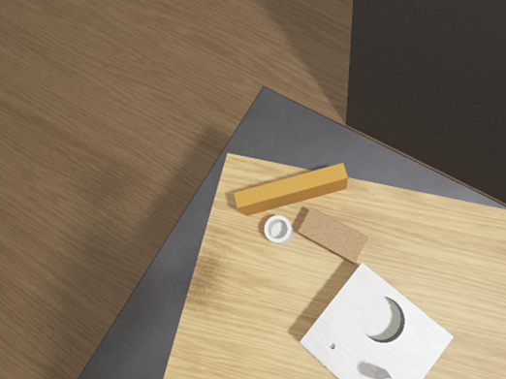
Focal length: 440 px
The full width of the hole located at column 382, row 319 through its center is 4.8 cm.
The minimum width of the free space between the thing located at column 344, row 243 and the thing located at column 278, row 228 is 0.8 cm.
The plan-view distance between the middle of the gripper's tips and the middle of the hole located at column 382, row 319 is 6.3 cm.
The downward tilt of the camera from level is 73°.
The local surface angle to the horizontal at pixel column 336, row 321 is 0°.
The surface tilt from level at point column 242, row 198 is 0°.
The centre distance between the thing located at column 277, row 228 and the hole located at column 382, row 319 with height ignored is 15.0 cm.
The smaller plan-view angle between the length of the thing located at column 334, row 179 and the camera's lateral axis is 13°.
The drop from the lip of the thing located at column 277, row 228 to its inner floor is 2.9 cm.
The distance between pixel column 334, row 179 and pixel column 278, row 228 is 10.1 cm.
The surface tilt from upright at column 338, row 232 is 90°.
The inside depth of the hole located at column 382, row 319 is 3.4 cm.
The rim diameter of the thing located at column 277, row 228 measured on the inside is 2.4 cm.
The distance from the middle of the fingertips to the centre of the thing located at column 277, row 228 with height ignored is 10.9 cm.
